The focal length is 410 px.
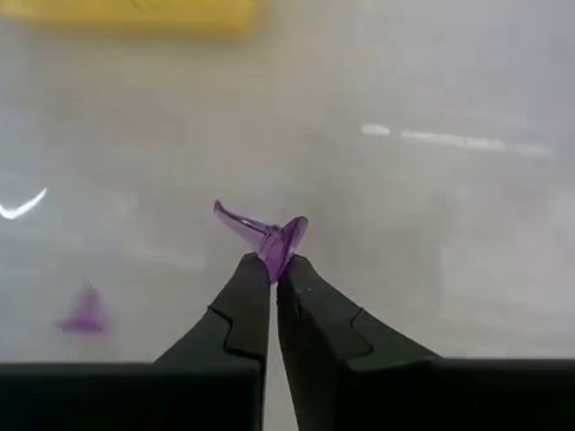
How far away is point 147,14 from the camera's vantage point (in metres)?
0.185

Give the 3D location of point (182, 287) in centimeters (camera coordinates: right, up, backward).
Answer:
(-5.0, -3.4, -19.2)

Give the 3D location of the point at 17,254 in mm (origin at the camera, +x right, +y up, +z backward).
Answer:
(-140, -20, -198)

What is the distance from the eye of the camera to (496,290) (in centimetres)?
18.4

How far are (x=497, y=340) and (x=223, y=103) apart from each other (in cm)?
15.8

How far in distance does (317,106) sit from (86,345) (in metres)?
0.161

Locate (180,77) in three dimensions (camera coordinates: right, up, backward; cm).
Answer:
(-5.1, 6.5, -19.1)

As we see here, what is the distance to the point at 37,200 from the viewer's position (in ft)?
0.646

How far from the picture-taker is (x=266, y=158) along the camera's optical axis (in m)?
0.189

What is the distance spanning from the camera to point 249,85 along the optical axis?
7.43 inches

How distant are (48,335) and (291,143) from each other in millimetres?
155

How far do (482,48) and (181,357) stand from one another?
0.182m

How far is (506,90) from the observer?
0.182 meters

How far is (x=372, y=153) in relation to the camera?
7.32 inches

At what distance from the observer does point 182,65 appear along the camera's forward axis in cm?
19.0

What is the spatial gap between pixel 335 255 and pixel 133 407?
6.20 inches

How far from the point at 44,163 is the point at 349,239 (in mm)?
155

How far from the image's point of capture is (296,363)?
0.284 feet
